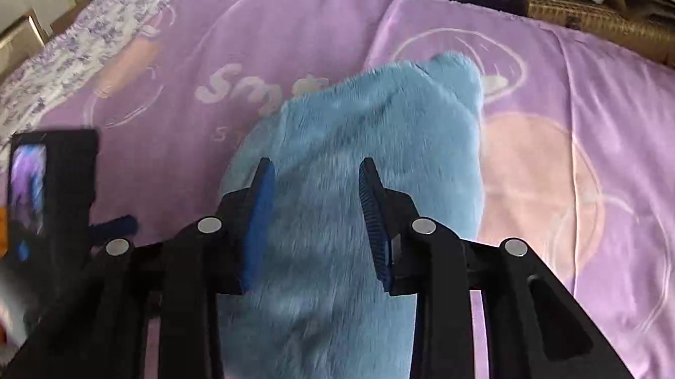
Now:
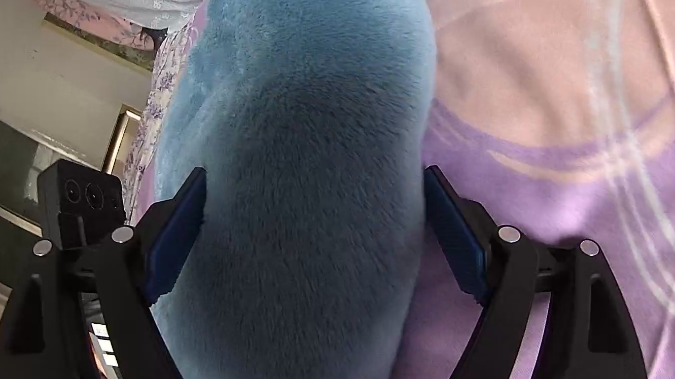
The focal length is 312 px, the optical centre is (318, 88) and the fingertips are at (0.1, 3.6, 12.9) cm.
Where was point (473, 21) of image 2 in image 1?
[499, 199]
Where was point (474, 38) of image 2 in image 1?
[496, 207]
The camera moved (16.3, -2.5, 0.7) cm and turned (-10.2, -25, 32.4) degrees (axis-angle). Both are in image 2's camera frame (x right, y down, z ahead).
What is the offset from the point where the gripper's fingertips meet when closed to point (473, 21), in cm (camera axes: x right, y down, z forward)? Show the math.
In image 1: (499, 199)
Lens distortion: too large to triangulate
Depth by eye ~ 11.7 cm
Right of the camera ~ 6.5 cm
Down from the camera ~ -2.8 cm
Offset = (right, down, depth) - fingertips = (6.5, -2.8, 11.7) - (0.1, 3.6, 12.9) = (6.4, -6.4, -1.2) cm
Would the fingertips close on that exact spot? no
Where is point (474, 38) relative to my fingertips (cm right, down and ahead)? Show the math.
In image 1: (496, 207)
Lens distortion: too large to triangulate
Depth by eye ~ 11.4 cm
Right of the camera ~ 6.3 cm
Down from the camera ~ -2.1 cm
Offset = (right, down, depth) - fingertips = (6.3, -2.1, 11.4) - (0.1, 3.6, 12.9) = (6.2, -5.7, -1.5) cm
Would the fingertips close on that exact spot? no
